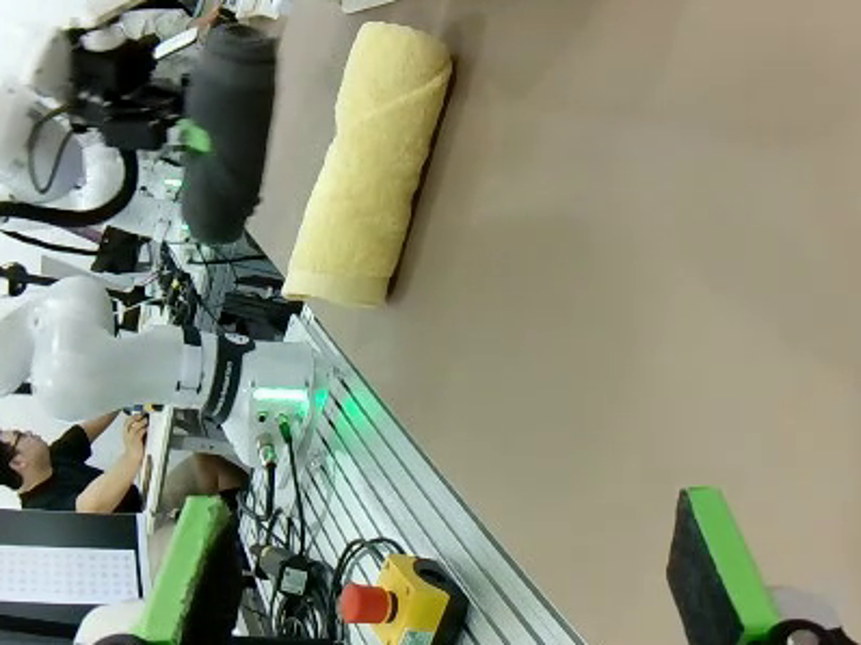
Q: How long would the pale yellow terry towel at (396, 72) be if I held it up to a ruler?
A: about 0.208 m
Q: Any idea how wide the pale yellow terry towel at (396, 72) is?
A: about 0.071 m
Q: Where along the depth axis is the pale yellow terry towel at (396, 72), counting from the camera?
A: about 0.550 m
